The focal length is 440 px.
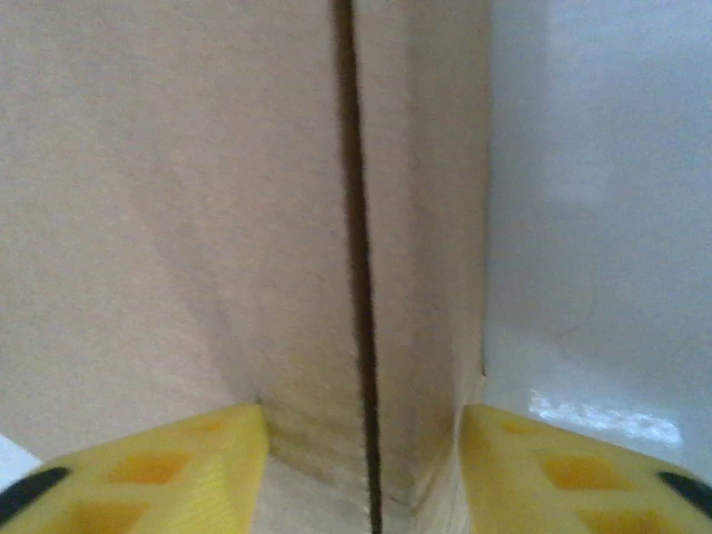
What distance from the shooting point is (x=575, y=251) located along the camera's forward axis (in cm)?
9.7

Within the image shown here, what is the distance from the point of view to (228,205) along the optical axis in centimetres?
8.0

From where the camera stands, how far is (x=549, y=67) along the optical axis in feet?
0.296

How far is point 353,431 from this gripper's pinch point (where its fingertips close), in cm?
0.6

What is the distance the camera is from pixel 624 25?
0.268ft

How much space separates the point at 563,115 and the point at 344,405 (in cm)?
7.5

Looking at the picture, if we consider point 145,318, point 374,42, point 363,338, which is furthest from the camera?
point 145,318

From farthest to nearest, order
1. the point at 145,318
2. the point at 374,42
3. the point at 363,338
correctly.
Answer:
the point at 145,318, the point at 363,338, the point at 374,42

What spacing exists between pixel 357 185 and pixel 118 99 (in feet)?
0.174

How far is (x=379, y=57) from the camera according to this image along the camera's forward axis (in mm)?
60

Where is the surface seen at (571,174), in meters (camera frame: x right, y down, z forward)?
(0.047, -0.020, 0.093)

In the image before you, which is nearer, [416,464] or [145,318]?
[416,464]

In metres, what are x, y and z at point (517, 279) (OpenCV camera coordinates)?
(0.040, 0.003, 0.106)

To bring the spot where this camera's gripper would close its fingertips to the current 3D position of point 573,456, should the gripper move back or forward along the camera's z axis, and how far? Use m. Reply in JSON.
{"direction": "back", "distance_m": 0.024}

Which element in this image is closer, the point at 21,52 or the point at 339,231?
the point at 339,231

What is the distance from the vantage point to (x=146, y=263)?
102 millimetres

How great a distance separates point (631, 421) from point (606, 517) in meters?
0.053

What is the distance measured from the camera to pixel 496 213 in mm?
104

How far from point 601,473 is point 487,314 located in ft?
0.163

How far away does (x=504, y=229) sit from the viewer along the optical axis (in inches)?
4.11

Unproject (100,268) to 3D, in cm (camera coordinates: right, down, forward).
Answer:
(-6.7, 0.0, 11.4)

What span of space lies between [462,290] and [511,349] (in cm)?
2.6

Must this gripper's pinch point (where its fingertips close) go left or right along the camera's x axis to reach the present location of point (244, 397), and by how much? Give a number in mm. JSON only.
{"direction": "left", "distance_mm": 27}

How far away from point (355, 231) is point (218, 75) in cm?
3.4

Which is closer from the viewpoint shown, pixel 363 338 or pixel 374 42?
pixel 374 42

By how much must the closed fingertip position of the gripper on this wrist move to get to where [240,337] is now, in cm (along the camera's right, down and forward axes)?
(-2.6, -1.8, 0.0)

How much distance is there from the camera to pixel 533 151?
0.316 feet
